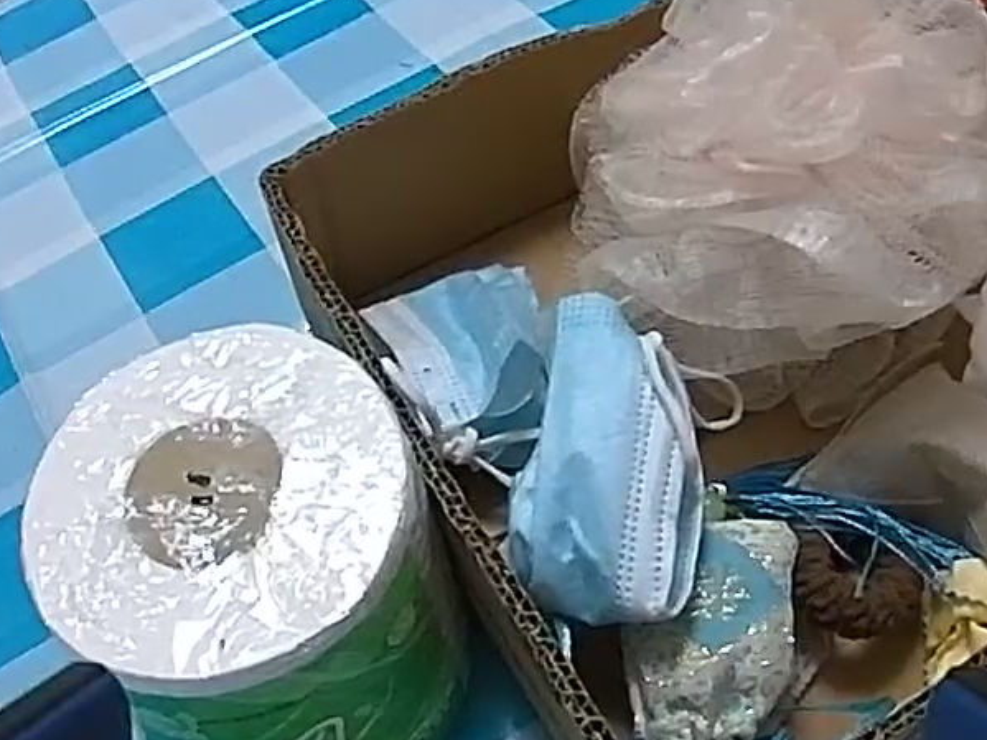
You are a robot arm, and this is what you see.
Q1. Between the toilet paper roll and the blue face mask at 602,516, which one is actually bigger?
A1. the toilet paper roll

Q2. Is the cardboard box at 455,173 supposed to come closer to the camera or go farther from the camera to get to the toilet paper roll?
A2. closer

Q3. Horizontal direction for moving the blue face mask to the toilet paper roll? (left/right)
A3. left

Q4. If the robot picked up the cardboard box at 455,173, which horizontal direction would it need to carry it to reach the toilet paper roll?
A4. left

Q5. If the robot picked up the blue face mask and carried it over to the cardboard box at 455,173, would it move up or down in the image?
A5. up

